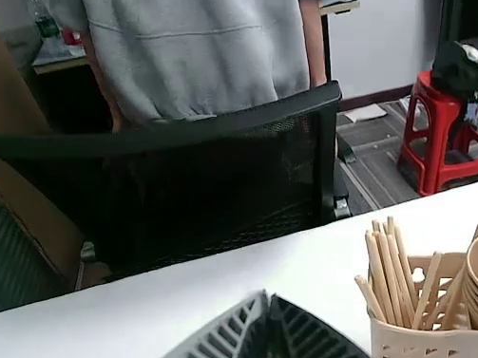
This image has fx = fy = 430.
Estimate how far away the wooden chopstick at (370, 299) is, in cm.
30.4
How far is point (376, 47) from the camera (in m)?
2.154
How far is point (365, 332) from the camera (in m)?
0.468
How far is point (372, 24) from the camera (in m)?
2.080
